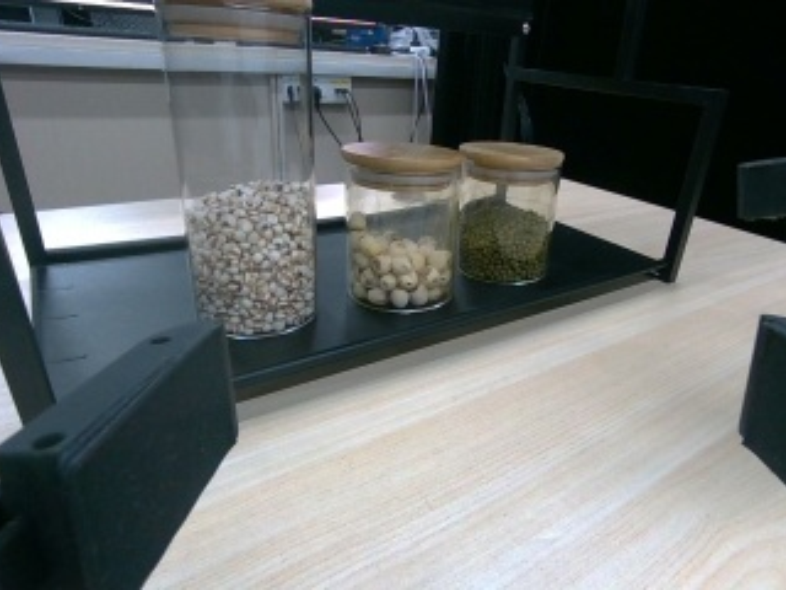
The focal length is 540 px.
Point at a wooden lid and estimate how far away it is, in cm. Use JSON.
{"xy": [396, 158], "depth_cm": 29.4}
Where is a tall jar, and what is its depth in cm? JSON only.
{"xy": [237, 43], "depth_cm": 22.6}
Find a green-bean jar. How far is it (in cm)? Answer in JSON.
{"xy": [507, 202], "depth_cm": 35.8}
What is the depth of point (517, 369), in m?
0.289
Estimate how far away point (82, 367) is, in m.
0.248
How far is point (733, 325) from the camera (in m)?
0.362
